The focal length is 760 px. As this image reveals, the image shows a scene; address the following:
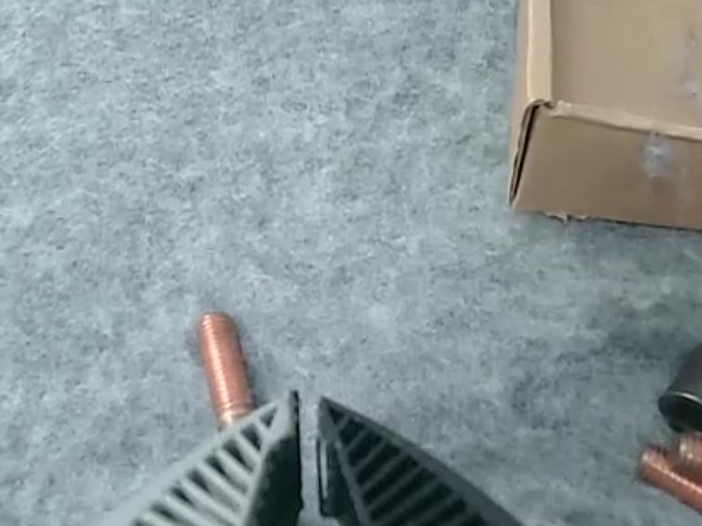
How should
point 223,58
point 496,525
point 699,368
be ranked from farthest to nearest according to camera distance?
point 223,58
point 699,368
point 496,525

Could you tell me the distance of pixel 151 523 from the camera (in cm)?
9.6

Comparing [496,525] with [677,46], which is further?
[677,46]

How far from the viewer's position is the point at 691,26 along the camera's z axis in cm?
23.1

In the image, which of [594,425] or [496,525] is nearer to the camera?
[496,525]

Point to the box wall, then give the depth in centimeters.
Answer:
[658,162], 17.5 centimeters

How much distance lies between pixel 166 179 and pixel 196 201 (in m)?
0.012

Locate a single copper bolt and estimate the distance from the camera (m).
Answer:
(223, 364), 0.178 m

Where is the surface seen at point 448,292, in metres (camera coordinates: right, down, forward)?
(0.024, 0.007, 0.189)

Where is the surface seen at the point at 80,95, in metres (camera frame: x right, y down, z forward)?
(-0.078, -0.049, 0.228)

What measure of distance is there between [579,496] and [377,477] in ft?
0.250

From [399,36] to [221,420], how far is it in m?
0.125

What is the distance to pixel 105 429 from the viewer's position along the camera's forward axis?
0.179 meters

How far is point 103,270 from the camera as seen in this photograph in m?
0.199

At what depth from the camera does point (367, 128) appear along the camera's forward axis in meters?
0.211

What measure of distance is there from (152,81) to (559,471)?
156 millimetres

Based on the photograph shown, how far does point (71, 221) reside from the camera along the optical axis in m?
0.207

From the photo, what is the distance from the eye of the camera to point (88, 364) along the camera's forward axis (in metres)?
0.187

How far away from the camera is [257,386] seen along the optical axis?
7.11 inches
